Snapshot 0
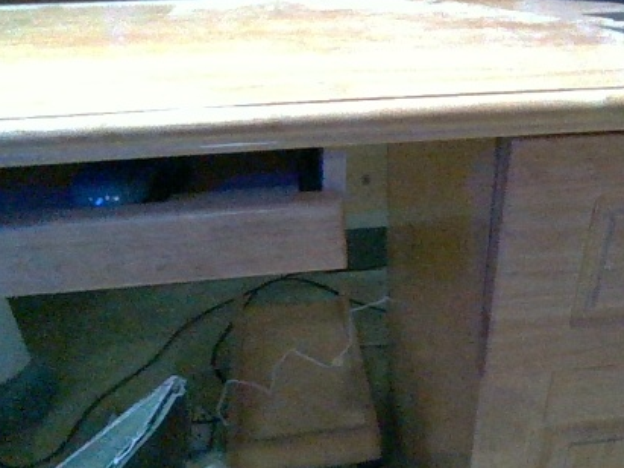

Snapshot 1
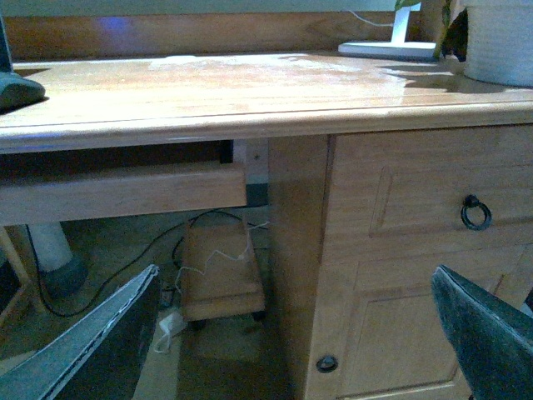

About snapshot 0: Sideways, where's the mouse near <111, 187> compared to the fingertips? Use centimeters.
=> left by 16.2 cm
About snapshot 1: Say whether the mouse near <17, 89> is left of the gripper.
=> yes
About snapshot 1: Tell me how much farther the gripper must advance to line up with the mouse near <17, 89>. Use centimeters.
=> 29.5 cm
